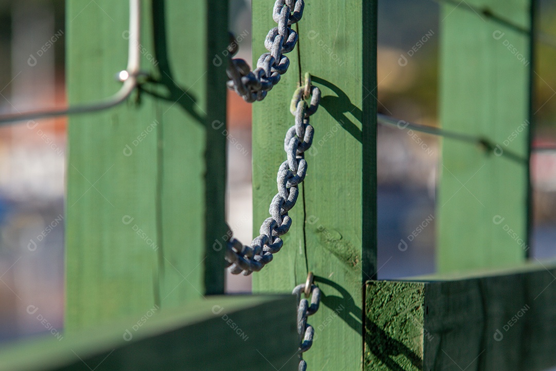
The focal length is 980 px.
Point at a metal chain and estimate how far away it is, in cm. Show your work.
Location: (284, 194)
Edge pixels: (247, 274), (317, 89)
Size in the image = sqrt((317 - 247)**2 + (274 - 89)**2) = 198 px
True size ~ 18.0 cm
Distance = focal length * true size / size in the image = 980 * 18.0 / 198 = 89.1 cm
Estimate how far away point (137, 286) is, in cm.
78.6
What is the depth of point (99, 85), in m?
0.834
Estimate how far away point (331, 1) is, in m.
0.962
